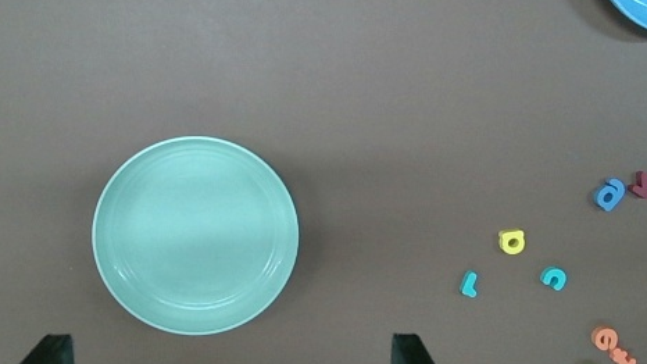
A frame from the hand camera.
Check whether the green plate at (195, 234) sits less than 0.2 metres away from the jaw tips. no
